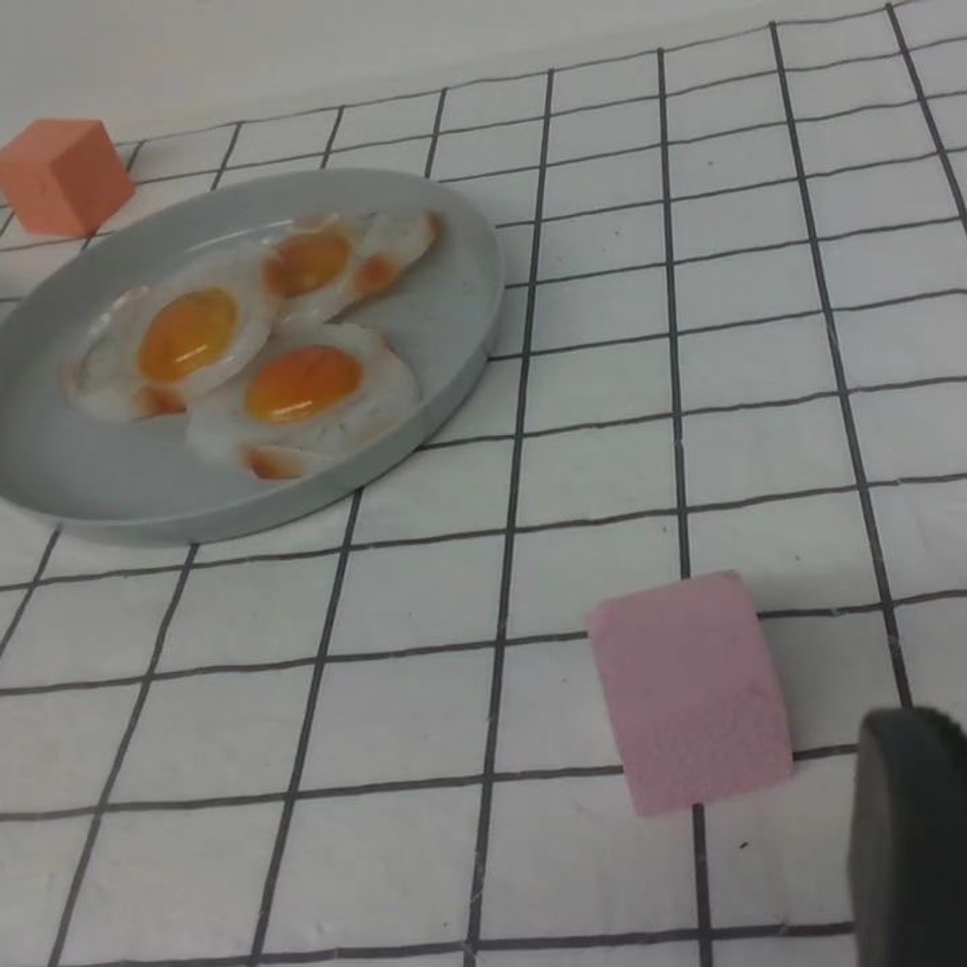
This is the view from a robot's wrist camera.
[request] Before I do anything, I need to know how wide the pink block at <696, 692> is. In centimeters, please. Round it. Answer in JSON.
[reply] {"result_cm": 4}
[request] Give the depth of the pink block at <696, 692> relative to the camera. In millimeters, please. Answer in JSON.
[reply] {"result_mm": 247}
